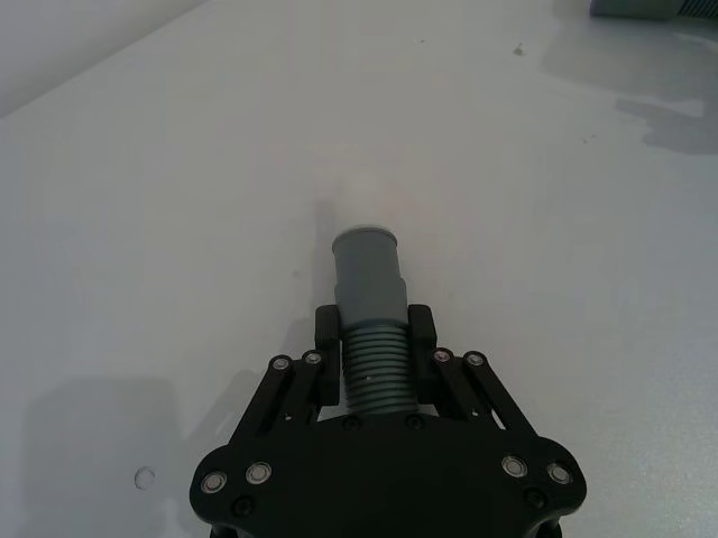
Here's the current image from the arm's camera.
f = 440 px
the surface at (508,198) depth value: 20.6 cm
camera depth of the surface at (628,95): 23.5 cm
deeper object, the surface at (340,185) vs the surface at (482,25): the surface at (482,25)
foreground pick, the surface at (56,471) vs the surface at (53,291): the surface at (56,471)
